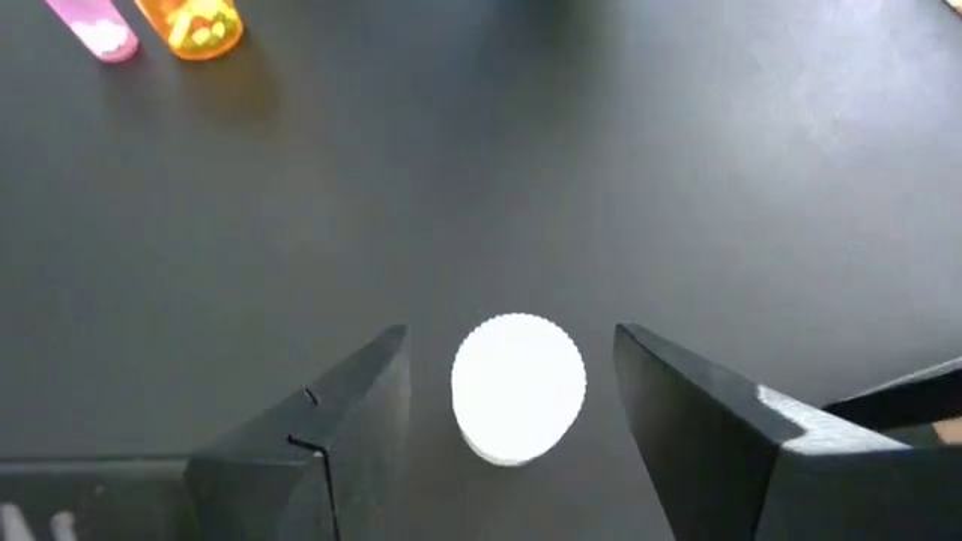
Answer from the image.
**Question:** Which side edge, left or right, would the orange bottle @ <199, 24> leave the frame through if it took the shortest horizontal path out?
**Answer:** left

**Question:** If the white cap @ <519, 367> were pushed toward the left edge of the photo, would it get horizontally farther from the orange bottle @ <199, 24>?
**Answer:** no

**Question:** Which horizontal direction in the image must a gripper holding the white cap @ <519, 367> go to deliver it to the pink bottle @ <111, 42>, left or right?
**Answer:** left

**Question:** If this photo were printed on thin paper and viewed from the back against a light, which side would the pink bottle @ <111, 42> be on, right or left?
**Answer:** right

